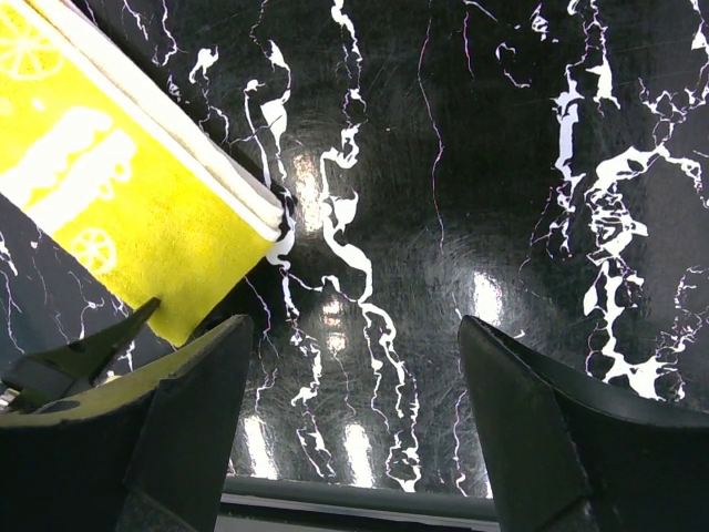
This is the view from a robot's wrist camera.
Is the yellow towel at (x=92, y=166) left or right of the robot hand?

left

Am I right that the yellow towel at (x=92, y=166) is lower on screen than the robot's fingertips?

no

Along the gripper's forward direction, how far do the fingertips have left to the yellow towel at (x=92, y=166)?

12.9 centimeters

